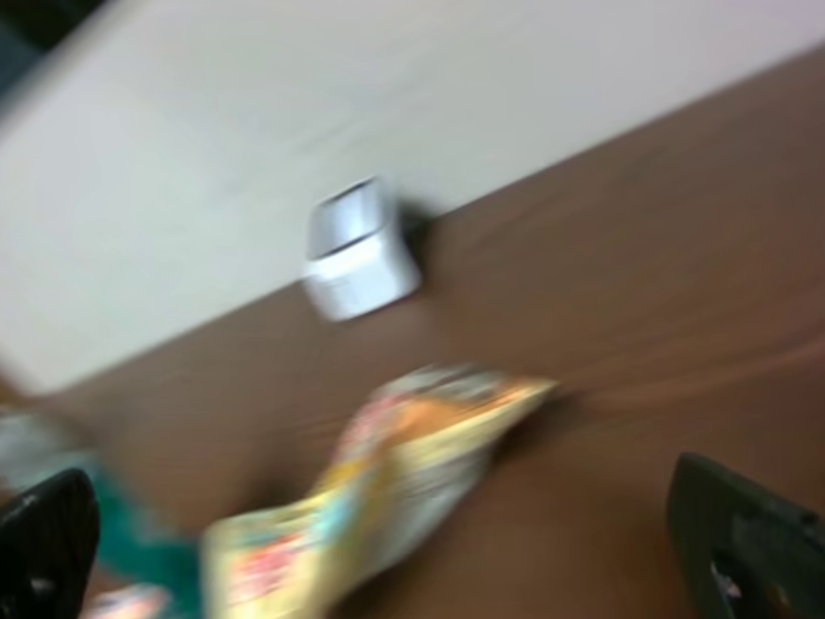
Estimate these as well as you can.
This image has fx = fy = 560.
(1) What about the snack bag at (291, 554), within 260 millimetres of the jaw tips? Answer yes or no.
Solution: yes
